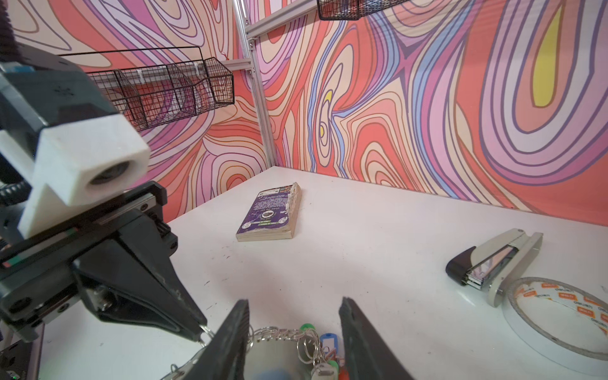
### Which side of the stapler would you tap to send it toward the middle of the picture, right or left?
right

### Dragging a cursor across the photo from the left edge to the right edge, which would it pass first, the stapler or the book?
the book

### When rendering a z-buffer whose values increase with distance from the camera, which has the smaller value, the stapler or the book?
the stapler

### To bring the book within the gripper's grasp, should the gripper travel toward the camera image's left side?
yes

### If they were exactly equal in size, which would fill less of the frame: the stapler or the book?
the book

